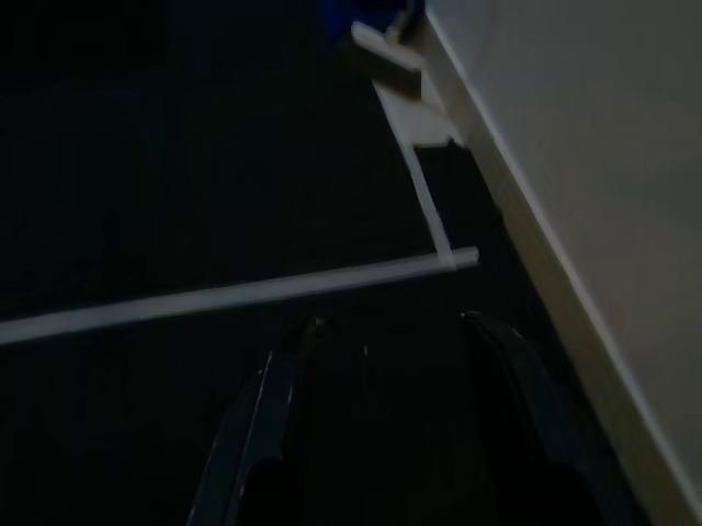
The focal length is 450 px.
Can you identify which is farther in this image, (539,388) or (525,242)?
(525,242)

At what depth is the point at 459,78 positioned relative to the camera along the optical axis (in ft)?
3.806

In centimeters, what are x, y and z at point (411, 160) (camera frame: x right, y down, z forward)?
(14.9, -23.8, 109.3)

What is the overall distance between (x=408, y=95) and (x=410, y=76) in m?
0.052

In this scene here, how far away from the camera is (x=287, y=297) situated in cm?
83.9

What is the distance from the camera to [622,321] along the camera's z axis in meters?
0.806

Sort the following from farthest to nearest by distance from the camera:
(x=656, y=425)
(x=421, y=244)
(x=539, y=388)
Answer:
(x=421, y=244) → (x=656, y=425) → (x=539, y=388)

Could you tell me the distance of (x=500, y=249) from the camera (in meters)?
1.009

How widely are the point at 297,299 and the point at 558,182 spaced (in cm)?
57.3

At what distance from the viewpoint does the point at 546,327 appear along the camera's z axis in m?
0.934

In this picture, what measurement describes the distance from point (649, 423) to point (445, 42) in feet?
3.304

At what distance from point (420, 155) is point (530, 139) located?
10.28 inches

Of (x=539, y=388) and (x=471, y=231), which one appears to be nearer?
(x=539, y=388)

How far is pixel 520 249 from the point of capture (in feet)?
3.305

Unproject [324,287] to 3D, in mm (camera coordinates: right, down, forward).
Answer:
(-52, 59, 865)

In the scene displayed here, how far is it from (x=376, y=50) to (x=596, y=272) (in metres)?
0.765

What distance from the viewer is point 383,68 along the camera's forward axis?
46.94 inches

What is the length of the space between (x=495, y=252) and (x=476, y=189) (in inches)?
7.04

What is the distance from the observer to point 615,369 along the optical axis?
82.1 centimetres

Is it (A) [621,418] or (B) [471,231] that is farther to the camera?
(B) [471,231]

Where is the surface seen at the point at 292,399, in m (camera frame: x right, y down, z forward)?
(-0.010, 0.024, 0.076)

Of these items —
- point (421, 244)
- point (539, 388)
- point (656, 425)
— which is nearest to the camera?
point (539, 388)

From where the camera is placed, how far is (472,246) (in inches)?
39.22
